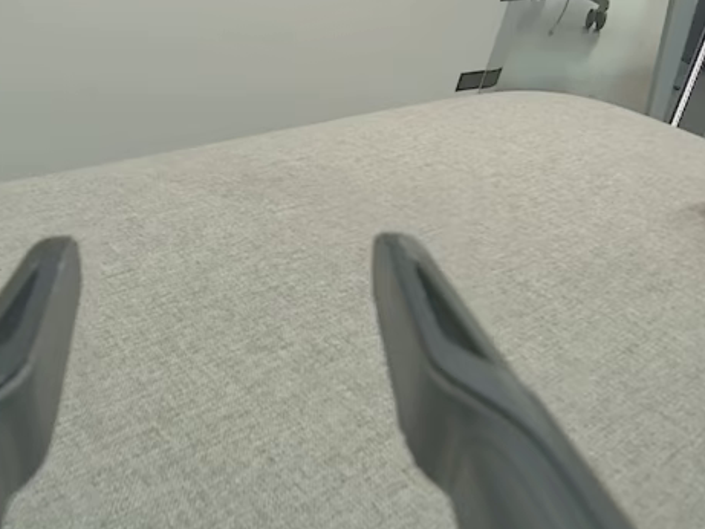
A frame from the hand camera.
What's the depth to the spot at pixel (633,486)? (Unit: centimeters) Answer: 22.0 centimeters
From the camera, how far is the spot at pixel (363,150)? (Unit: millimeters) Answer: 397 millimeters
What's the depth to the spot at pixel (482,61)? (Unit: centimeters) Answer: 78.7 centimeters
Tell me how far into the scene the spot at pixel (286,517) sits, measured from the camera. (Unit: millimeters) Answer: 177 millimeters
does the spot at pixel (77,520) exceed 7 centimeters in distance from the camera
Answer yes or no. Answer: yes
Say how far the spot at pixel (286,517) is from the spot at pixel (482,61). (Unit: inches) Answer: 26.8 inches
